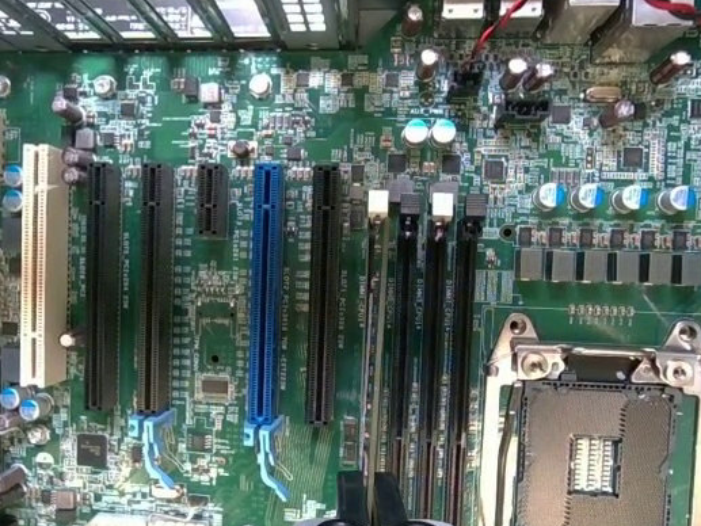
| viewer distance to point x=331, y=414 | 188 mm |
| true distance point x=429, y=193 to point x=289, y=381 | 84 mm |
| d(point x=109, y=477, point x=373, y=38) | 191 mm |
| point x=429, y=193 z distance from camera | 191 mm |
